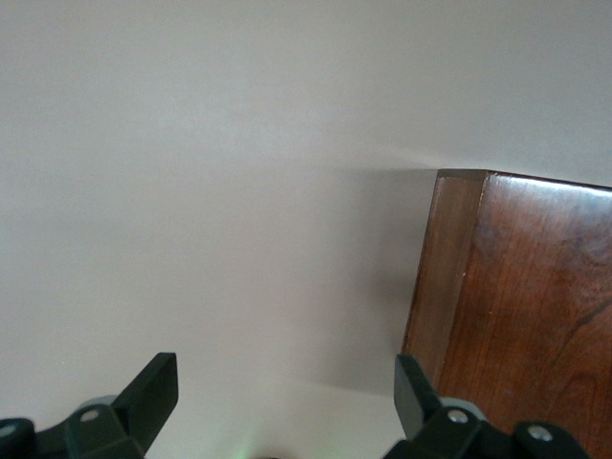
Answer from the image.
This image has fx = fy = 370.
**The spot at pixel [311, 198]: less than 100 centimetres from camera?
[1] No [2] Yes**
2

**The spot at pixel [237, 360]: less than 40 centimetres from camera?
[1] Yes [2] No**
2

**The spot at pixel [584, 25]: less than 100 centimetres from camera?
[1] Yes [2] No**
1

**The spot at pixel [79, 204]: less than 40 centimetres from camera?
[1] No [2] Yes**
1

